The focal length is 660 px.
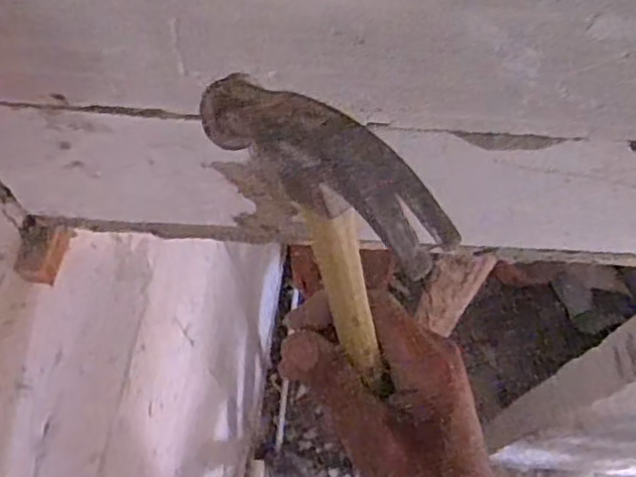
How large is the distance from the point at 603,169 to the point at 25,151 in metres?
0.450

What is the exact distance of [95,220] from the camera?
628 mm

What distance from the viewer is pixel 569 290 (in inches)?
99.15

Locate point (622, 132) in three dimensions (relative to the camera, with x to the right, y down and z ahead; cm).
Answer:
(20.9, -7.4, 43.2)

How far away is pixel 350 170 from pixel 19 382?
1.930 feet

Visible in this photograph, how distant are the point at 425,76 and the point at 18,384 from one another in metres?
0.532

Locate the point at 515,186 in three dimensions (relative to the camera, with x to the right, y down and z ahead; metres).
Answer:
(0.160, -0.044, 0.520)

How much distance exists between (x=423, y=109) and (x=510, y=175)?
0.377ft

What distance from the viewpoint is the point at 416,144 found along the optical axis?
1.531 feet

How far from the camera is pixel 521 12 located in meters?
0.333

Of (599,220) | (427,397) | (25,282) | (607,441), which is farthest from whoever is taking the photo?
(607,441)

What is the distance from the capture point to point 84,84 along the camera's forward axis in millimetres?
436

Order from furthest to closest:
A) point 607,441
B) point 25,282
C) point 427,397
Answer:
1. point 607,441
2. point 25,282
3. point 427,397

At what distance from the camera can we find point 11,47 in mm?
405

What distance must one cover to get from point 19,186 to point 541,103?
44.3 centimetres

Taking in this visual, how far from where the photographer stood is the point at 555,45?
35.4 centimetres

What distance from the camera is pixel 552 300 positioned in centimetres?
257.8

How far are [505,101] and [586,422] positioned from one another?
1.329m

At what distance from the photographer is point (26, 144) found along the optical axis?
51.7 cm

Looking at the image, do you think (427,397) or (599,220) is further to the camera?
(599,220)

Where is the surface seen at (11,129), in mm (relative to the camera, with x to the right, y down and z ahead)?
(-228, -85, 496)
